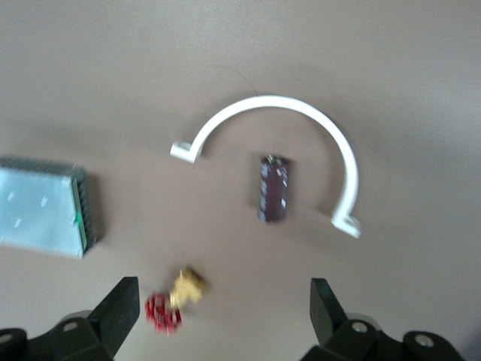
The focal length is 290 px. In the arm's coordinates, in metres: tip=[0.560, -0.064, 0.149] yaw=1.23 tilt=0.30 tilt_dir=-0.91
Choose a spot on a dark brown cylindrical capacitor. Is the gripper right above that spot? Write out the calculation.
Dark brown cylindrical capacitor: pixel (274, 165)
Spot straight below the gripper: (256, 194)
Gap right in the image ≈ 0.020 m
Gap up in the image ≈ 0.038 m
Image right, in the arm's axes = (cos(yaw), sin(yaw)) = (cos(1.23), sin(1.23)) = (0.334, 0.942)
Image up, in the arm's axes = (-sin(yaw), cos(yaw)) = (-0.942, 0.334)
Move = gap right · image right + gap up · image up = 0.020 · (0.334, 0.942) + 0.038 · (-0.942, 0.334) = (-0.029, 0.032) m
New position = tip + move = (0.560, -0.064) + (-0.029, 0.032) = (0.531, -0.032) m
Length of the move = √((-0.029)² + 0.032²) = 0.043 m
Lined up (within 0.02 m)? 0.043 ≥ 0.02, so no
